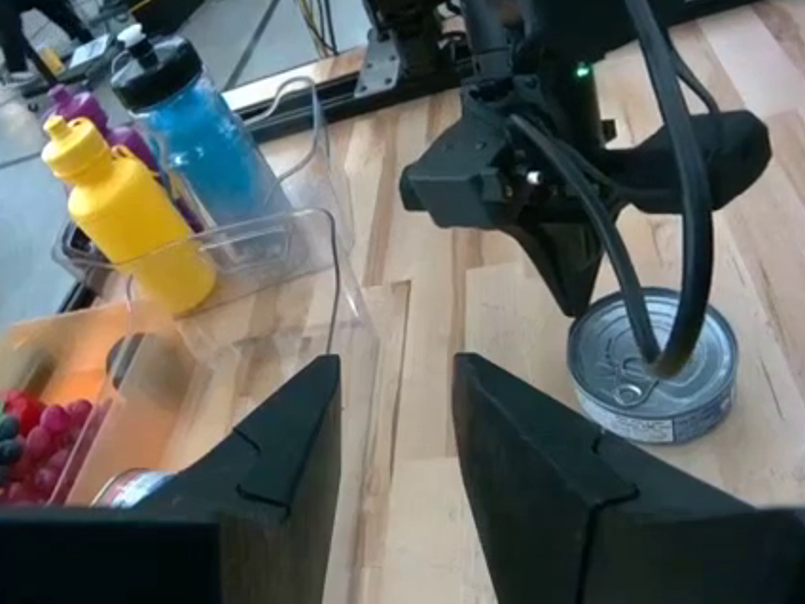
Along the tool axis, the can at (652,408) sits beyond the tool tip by 17.1 cm.
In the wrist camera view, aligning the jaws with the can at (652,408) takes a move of 14.5 cm right and 11.7 cm down.
